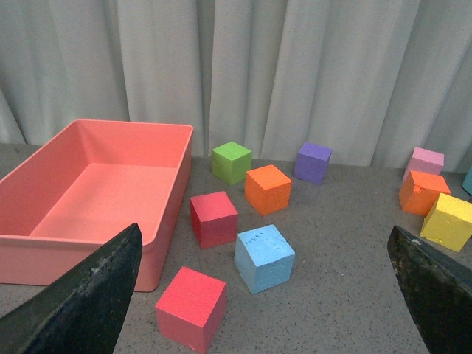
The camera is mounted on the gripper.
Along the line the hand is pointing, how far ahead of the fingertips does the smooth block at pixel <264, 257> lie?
~7.9 in.
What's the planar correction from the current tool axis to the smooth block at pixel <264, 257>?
1.1 in right, then 8.2 in down.
